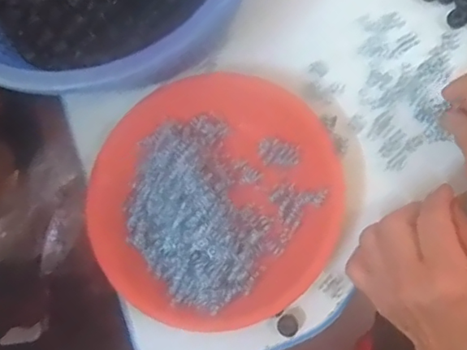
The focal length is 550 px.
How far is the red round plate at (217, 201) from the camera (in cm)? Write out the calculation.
Endpoints: (86, 201), (345, 201)
Actual size: about 20.1 cm
Size in the image = 345 - 86 = 259 px
Distance from the camera = focal length * actual size / size in the image = 550 * 20.1 / 259 = 42.7 cm
